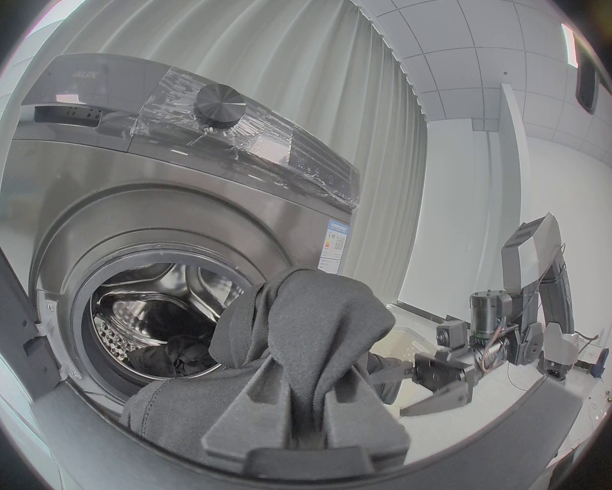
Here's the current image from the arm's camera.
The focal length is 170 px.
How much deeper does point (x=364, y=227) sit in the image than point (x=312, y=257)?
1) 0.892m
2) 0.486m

1) 0.892m

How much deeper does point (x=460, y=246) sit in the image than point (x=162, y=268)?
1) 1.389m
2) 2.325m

1) 1.389m

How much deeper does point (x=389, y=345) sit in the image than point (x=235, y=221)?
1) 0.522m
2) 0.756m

1) 0.522m

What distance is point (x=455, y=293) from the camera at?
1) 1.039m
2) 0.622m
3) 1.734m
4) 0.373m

3) 1.734m

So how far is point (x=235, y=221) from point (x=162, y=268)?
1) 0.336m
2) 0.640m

1) 0.336m

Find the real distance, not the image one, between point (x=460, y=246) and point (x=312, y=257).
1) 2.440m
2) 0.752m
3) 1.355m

1) 2.440m

